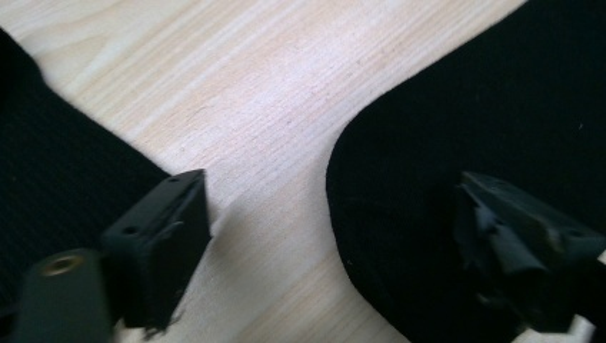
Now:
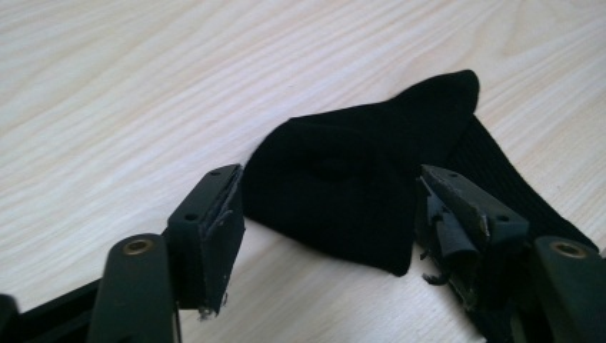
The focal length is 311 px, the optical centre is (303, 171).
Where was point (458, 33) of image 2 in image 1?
out of view
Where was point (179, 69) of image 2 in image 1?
out of view
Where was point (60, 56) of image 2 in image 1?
out of view
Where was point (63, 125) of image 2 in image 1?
out of view
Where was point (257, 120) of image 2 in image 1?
out of view
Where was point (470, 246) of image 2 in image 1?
on the gripper
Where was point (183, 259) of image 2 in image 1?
on the gripper
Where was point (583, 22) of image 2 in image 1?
out of view
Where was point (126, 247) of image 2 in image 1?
on the gripper
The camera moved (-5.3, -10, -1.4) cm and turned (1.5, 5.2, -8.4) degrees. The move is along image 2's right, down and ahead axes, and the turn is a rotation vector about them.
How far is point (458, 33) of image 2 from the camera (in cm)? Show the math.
Match in image 1: out of view, so can't triangulate
Depth ~ 20.0 cm
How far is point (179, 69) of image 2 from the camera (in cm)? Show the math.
Match in image 1: out of view, so can't triangulate
Depth ~ 17.2 cm
